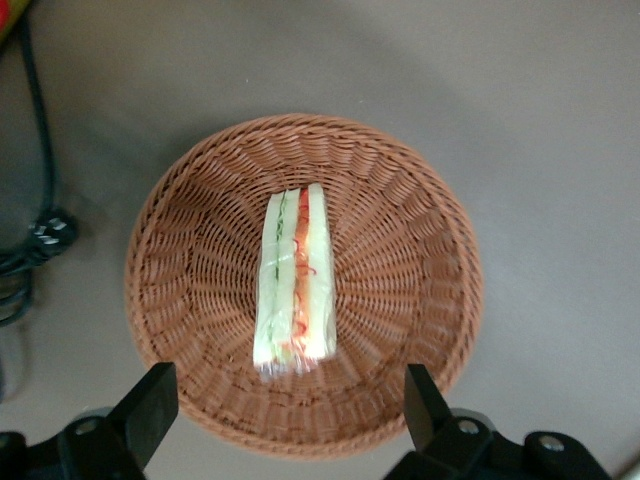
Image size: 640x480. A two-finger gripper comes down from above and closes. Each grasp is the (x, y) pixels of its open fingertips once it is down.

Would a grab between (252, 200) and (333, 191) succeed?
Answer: No

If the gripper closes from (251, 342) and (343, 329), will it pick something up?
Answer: Yes

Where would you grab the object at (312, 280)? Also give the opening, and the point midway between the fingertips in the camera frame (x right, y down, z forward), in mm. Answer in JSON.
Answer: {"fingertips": [[243, 343], [352, 323]], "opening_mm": 83, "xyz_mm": [-19, 66, 292]}

